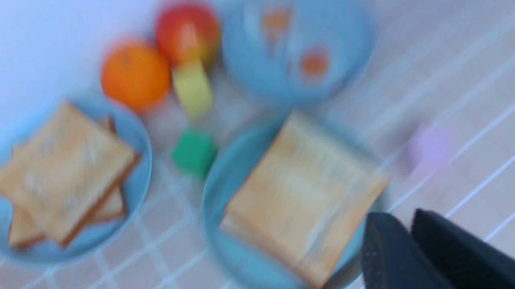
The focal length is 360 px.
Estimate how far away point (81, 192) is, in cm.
35.2
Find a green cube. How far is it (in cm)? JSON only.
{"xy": [194, 151], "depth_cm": 35.7}
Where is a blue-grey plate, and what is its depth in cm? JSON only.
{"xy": [138, 133], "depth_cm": 39.7}
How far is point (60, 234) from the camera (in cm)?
33.9
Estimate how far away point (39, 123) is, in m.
0.404
